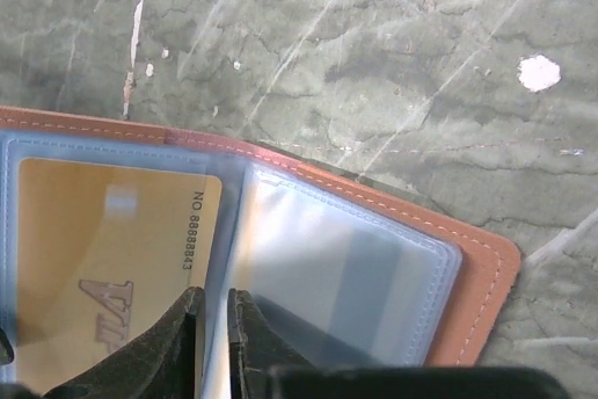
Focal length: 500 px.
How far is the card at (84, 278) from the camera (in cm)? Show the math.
Actual size: about 4.7 cm
Edge pixels: (18, 272), (184, 289)
Size in the image = sqrt((184 - 18)^2 + (289 - 272)^2) = 167 px
Depth = focal length * actual size / size in the image = 500 * 4.7 / 167 = 14.1 cm
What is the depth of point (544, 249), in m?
0.107
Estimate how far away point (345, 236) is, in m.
0.127
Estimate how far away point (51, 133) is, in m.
0.128
